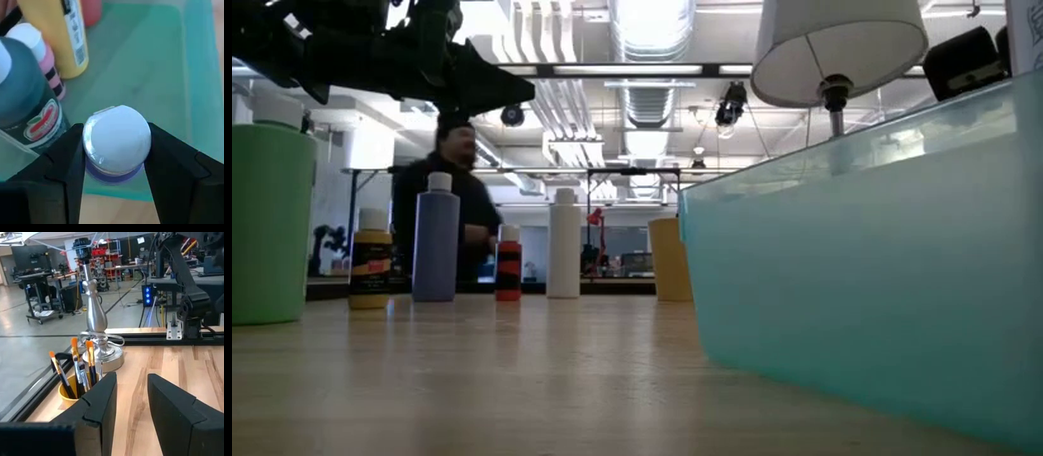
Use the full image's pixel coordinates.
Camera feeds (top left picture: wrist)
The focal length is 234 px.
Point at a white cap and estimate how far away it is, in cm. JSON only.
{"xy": [117, 140], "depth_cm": 9.0}
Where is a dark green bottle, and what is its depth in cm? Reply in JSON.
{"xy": [4, 91], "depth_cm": 11.2}
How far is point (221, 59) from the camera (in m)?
0.270
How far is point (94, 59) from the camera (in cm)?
28.2
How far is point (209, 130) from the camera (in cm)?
23.7
